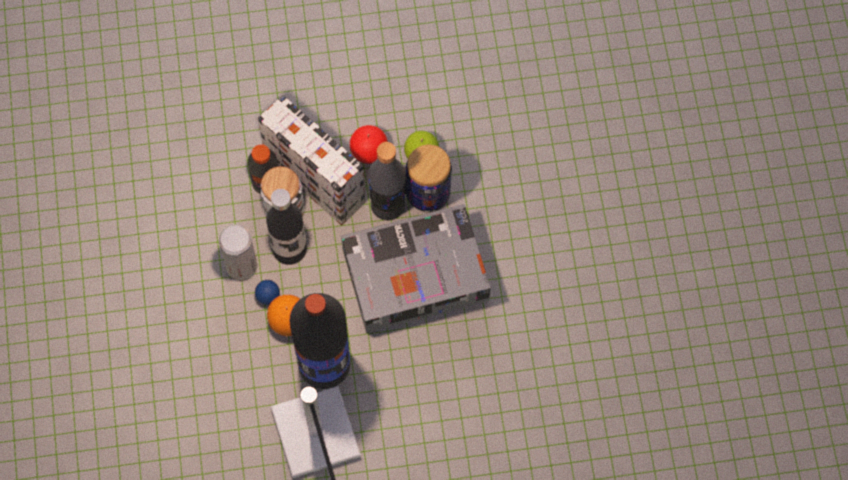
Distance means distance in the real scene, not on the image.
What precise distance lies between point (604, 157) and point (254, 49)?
2.130ft

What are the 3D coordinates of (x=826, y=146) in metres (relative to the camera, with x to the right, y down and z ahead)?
(0.703, -0.163, 3.104)

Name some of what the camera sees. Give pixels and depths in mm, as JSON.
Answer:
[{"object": "bottle", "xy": [387, 184], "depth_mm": 2907}, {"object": "box", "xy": [314, 159], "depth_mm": 2907}]

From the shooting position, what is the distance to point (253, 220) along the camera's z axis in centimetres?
304.5

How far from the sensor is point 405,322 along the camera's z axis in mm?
2980

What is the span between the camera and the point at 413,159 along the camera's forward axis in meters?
2.95

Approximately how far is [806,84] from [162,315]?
1.20 meters

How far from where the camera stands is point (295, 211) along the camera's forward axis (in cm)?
287.3

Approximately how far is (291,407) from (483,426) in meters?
0.32

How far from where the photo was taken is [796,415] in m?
2.93

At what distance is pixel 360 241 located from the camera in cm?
296.3

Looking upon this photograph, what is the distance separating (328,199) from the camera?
2.98 meters

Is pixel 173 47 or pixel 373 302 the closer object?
pixel 373 302

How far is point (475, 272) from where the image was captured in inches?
115.97

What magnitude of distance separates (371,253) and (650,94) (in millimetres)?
590

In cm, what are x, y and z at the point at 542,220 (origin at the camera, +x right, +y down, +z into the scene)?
(20.3, -3.3, 305.0)

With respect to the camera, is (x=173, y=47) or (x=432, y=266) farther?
(x=173, y=47)
